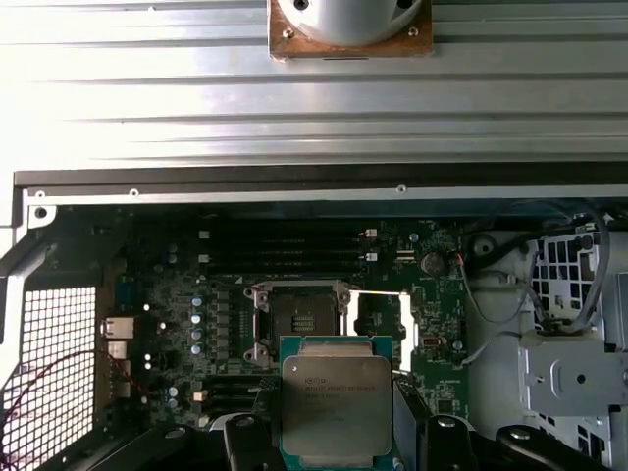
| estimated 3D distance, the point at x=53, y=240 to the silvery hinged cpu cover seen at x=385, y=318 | 25.2 centimeters. |
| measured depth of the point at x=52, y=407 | 26.2 centimeters. |
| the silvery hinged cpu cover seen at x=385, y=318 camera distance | 33.9 centimeters. |
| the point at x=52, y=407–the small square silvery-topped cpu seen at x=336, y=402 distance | 22.2 centimeters. |
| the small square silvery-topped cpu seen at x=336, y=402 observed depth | 15.3 centimeters. |
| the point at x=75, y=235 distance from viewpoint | 24.7 centimeters. |
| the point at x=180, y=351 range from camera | 34.0 centimeters. |
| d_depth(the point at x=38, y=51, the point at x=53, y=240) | 15.5 centimeters. |
